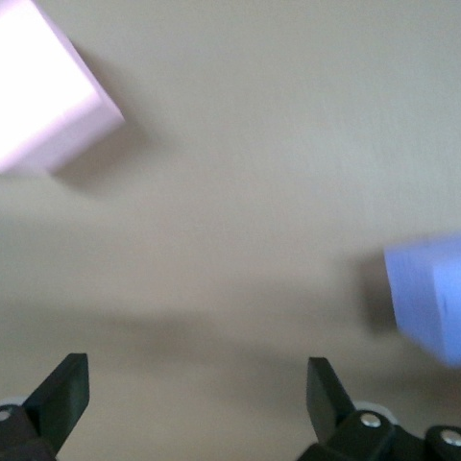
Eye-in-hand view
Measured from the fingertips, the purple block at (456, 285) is six inches away.
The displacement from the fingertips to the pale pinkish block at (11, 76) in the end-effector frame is three inches left, five inches up and one inch forward.
